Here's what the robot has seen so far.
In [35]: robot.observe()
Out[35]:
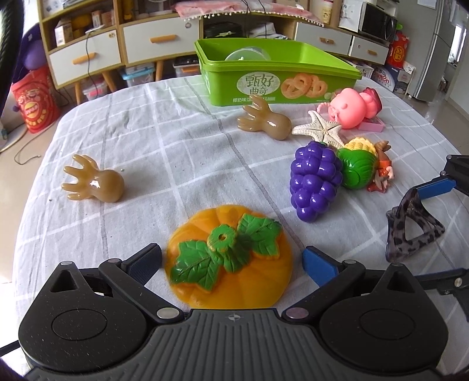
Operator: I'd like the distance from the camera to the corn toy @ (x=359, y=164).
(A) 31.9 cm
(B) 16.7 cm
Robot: B
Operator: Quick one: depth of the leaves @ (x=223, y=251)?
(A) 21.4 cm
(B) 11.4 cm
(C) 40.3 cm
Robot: B
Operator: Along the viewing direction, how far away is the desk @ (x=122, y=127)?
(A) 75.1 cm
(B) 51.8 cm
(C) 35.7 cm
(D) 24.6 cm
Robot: D
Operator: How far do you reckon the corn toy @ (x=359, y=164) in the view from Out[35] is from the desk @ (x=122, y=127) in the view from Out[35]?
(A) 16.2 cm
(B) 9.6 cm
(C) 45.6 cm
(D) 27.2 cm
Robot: D
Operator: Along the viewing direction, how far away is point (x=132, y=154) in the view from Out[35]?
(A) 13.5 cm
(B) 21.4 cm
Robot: B
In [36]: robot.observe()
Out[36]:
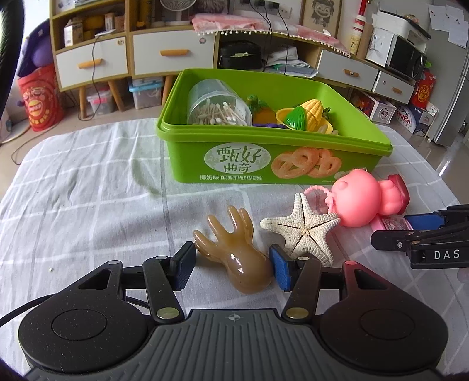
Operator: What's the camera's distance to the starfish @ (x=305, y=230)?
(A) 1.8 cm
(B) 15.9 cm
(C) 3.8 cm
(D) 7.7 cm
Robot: B
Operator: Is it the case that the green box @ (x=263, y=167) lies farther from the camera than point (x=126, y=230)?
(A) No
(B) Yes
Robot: B
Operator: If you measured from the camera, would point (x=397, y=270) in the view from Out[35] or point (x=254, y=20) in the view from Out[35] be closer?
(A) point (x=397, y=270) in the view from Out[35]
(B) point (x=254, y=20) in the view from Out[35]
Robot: A
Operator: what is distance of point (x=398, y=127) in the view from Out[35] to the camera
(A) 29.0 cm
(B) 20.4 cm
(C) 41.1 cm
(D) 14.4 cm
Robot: A
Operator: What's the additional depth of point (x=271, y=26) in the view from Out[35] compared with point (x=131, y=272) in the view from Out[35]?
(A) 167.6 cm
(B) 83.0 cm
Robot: B
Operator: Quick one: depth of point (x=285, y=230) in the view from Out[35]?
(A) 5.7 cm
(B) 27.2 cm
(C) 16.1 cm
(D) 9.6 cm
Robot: C
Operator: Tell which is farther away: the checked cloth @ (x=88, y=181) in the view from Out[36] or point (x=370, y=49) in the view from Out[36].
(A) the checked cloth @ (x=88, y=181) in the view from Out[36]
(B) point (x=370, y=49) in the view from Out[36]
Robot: B
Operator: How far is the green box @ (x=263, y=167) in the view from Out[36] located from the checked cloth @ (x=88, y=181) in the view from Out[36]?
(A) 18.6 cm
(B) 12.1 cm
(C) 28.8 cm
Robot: A
